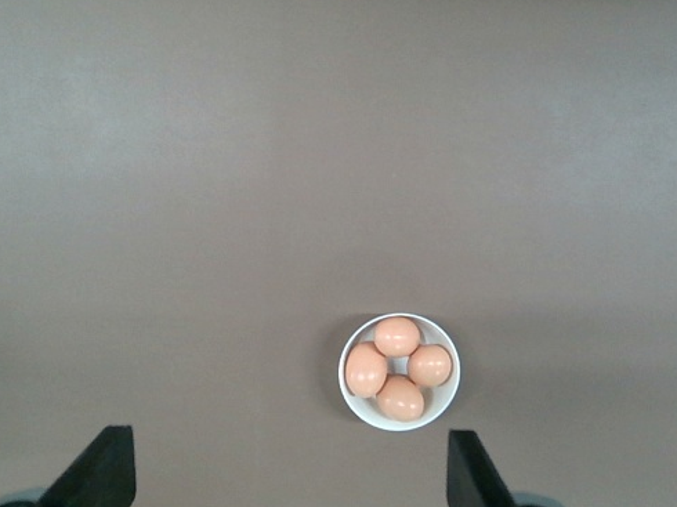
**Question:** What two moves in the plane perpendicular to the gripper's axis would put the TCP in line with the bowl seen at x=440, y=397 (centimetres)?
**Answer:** right: 12.3, then down: 13.1

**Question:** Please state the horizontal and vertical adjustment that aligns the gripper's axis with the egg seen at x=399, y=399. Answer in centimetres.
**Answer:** right: 8.0, then down: 12.5

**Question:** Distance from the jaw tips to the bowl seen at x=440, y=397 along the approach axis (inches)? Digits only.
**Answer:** 13.9

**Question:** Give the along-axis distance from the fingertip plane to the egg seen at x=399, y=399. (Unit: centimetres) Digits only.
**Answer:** 33.0

